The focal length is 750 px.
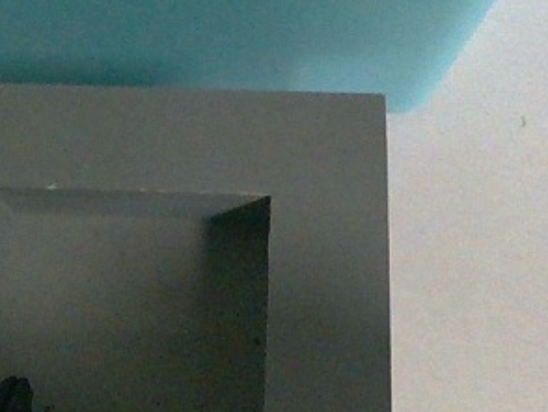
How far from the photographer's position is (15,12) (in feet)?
0.58

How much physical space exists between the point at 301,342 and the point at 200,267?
24 millimetres

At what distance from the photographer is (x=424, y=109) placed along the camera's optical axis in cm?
22.6

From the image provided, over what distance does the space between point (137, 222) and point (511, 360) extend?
0.12 m

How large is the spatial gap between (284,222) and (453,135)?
113mm

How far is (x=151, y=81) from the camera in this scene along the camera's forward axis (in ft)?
0.69

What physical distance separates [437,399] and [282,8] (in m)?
0.11

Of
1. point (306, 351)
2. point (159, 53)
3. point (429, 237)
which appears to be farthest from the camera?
point (429, 237)

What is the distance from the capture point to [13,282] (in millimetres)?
131

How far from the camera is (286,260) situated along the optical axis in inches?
4.88

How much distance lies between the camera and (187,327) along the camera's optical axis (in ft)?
0.42

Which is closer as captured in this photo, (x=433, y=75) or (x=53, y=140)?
(x=53, y=140)

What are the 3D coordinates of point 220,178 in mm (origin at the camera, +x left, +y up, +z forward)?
(9, 5, 128)

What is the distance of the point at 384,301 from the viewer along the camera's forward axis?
0.400 ft

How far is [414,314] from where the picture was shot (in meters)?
0.21

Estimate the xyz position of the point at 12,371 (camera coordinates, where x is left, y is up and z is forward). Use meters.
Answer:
(0.045, -0.028, 0.125)

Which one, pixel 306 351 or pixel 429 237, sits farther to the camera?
pixel 429 237

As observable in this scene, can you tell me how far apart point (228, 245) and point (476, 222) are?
10.5cm

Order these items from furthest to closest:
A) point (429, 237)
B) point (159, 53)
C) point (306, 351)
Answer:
1. point (429, 237)
2. point (159, 53)
3. point (306, 351)

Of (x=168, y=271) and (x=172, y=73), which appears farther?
(x=172, y=73)

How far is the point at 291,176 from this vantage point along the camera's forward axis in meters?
0.13

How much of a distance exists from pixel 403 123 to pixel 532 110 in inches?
1.54

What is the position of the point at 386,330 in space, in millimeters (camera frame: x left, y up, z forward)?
(-18, -20, 120)
